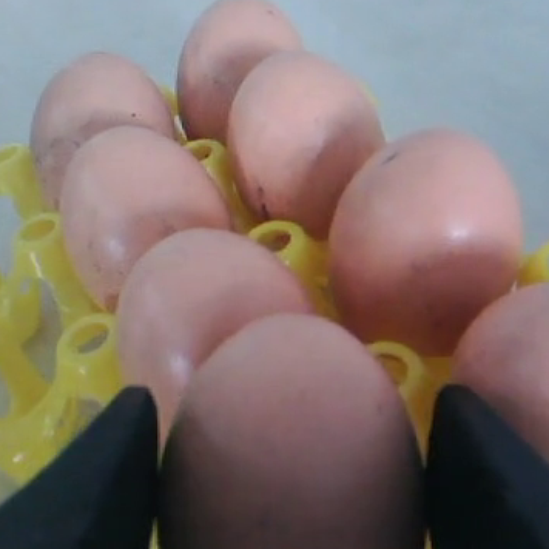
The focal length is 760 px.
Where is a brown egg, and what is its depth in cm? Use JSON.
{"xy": [292, 517], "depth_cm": 9.6}
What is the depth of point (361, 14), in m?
0.36
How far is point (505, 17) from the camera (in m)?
0.33
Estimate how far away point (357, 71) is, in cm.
32.5
